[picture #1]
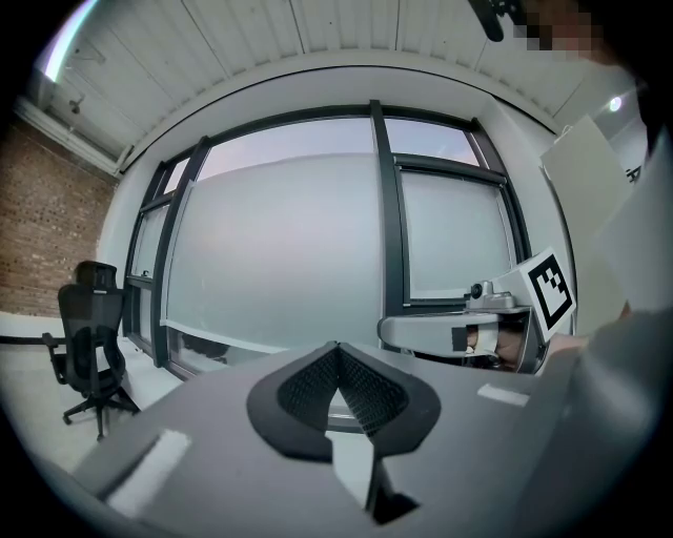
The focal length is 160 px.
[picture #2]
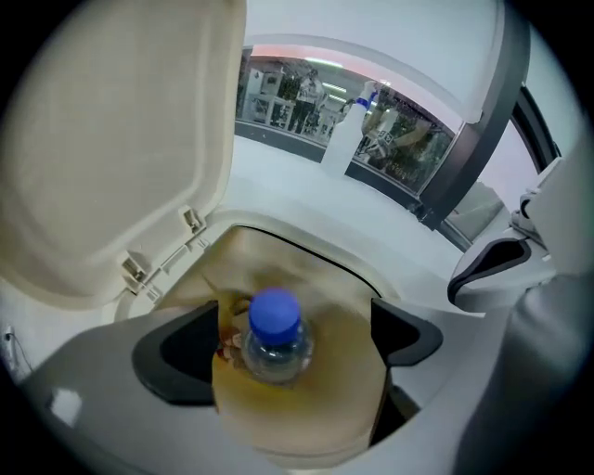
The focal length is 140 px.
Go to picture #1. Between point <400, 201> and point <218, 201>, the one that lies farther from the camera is point <218, 201>.
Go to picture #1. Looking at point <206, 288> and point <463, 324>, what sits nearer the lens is point <463, 324>.
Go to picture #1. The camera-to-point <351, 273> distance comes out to 31 inches.
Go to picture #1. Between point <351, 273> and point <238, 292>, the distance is 26 inches.
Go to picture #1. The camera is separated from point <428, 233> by 30 inches.
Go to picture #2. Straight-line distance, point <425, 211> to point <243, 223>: 22 inches.
